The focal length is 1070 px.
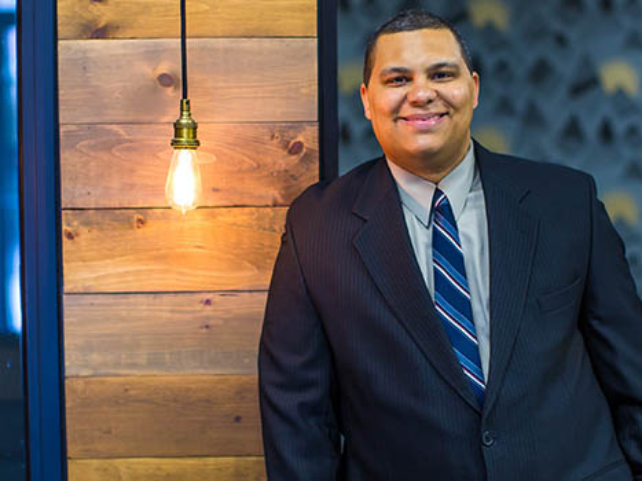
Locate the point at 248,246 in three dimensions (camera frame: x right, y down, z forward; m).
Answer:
(-0.15, 0.01, 2.21)

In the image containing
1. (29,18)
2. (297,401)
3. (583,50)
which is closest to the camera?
(297,401)

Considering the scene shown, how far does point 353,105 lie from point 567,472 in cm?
320

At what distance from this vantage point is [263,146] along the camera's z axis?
219 centimetres

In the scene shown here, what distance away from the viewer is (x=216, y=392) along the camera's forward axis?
2.23 metres

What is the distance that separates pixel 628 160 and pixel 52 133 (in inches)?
128

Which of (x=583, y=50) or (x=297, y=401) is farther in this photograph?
(x=583, y=50)

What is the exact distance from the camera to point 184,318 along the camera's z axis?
7.30 ft

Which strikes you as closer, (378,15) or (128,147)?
(128,147)

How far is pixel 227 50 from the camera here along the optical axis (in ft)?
7.16

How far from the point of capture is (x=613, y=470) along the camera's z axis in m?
1.81

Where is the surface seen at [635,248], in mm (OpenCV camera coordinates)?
(1433, 34, 4822)

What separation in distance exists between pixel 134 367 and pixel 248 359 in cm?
24

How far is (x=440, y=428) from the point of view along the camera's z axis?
175cm

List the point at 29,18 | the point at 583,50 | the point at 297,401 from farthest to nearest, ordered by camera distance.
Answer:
1. the point at 583,50
2. the point at 29,18
3. the point at 297,401

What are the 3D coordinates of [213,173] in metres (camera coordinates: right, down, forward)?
(-0.22, -0.14, 2.20)

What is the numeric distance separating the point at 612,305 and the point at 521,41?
3122mm

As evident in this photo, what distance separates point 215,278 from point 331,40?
1.78ft

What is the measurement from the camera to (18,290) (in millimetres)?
2268

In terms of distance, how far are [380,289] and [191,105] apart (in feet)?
2.11

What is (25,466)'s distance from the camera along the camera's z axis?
2.31m

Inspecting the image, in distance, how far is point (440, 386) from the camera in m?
1.76
